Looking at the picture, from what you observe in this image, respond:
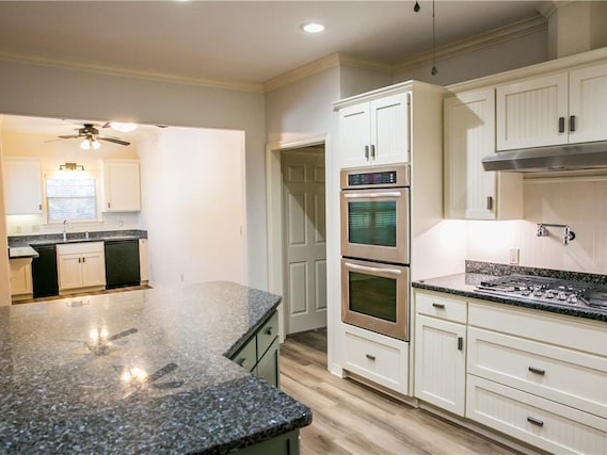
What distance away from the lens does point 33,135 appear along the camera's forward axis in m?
7.50

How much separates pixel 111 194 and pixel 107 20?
18.0 ft

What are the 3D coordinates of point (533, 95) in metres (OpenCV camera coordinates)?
(1.34, -0.77, 2.60)

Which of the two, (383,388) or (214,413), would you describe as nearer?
(214,413)

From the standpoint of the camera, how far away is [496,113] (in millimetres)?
2793

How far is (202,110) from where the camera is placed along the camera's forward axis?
170 inches

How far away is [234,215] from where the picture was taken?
5.11 meters

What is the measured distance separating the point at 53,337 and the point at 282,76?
312 centimetres

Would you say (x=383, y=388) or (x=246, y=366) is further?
(x=383, y=388)

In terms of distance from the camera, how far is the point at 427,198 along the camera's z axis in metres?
3.07

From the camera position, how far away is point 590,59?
2.35m

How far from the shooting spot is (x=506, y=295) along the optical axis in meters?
2.54

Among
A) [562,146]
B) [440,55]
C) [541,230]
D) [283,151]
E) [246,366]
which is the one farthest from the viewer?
[283,151]

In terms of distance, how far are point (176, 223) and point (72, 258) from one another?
208 cm

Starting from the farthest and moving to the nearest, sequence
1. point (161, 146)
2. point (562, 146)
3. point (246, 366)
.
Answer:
point (161, 146), point (562, 146), point (246, 366)

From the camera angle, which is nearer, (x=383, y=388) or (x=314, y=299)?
(x=383, y=388)

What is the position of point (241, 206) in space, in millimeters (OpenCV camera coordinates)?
(-653, -226, 4782)

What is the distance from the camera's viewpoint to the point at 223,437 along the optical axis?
40.5 inches

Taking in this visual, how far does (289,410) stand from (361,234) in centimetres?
231

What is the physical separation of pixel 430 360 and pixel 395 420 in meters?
0.46

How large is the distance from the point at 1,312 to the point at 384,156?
246 centimetres

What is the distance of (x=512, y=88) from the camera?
2.70 metres

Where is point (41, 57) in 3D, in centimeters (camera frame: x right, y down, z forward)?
(-203, -132, 353)
